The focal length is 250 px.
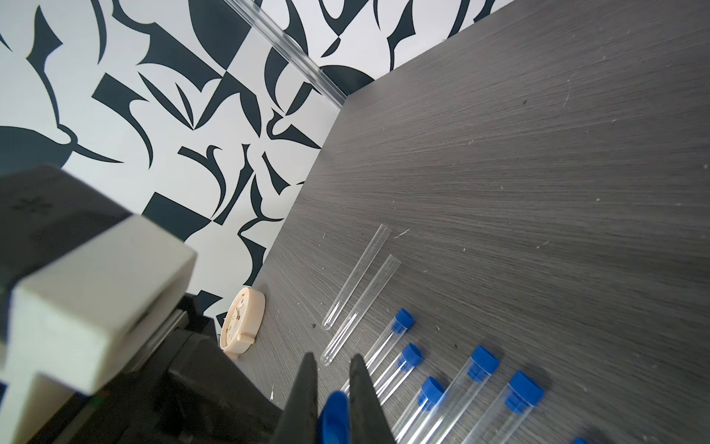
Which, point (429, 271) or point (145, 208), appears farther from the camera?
point (145, 208)

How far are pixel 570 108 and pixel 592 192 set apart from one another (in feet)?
0.281

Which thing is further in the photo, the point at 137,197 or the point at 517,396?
the point at 137,197

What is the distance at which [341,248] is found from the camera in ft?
1.352

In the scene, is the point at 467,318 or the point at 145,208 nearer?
the point at 467,318

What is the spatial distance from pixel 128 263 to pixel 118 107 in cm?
68.2

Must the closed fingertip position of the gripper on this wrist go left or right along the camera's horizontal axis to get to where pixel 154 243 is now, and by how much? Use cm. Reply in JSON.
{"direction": "left", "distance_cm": 5.3}

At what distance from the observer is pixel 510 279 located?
19.3 centimetres

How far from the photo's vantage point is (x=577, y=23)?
0.248 m

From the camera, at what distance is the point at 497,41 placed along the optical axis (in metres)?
0.332

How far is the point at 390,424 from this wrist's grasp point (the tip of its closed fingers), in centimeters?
17.3

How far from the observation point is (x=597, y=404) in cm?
13.4

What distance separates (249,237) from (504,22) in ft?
2.189

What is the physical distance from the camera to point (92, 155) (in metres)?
0.523

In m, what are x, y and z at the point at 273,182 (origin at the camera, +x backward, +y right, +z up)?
(-0.708, -0.198, 0.110)

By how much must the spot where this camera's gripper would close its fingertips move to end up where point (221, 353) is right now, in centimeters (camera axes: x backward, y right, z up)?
(-3.1, -6.2, -1.1)

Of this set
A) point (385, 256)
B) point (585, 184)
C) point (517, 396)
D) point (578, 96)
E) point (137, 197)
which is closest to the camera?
point (517, 396)

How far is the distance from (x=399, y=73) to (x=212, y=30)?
1.509ft

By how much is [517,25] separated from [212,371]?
45.8cm

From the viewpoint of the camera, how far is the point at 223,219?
0.660 meters

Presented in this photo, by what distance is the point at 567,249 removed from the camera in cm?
17.3

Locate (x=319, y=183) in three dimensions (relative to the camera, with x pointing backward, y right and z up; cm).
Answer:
(-63.2, -6.0, 9.6)

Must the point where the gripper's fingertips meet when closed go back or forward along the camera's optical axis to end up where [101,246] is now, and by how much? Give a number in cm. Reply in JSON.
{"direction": "back", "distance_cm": 3.5}

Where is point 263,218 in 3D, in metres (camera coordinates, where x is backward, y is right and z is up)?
(-0.708, -0.226, 0.014)

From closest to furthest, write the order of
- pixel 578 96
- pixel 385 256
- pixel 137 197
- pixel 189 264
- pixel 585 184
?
pixel 189 264, pixel 585 184, pixel 578 96, pixel 385 256, pixel 137 197

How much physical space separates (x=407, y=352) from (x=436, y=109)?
318 millimetres

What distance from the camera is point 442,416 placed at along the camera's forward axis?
18.9 cm
